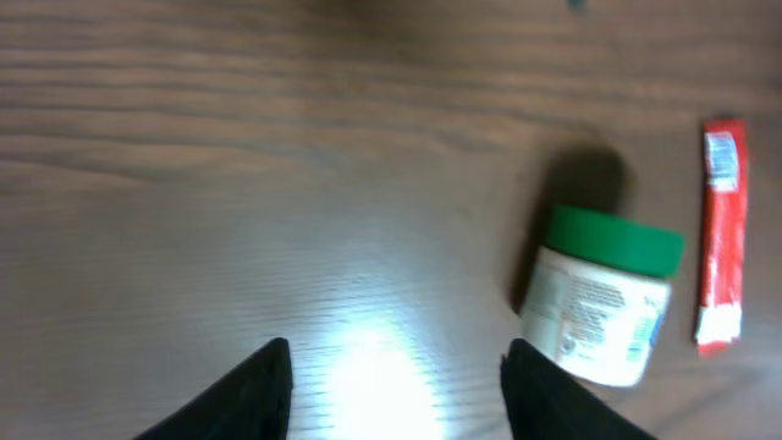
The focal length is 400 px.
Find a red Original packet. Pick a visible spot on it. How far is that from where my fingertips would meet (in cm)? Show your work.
Where the fingertips would meet: at (390, 360), depth ~ 9.5 cm
Red Original packet: at (726, 153), depth ~ 25.0 cm
Ahead = object depth - fingertip depth = 25.0 - 9.5 = 15.5 cm
Right of the fingertips ~ 21.3 cm
Down from the fingertips ~ -7.6 cm
Total distance = sqrt(ahead**2 + right**2 + down**2) = sqrt(15.5**2 + 21.3**2 + (-7.6)**2) = 27.4 cm
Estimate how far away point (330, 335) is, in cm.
24.3
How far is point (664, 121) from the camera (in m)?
0.248
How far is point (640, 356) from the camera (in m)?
0.195
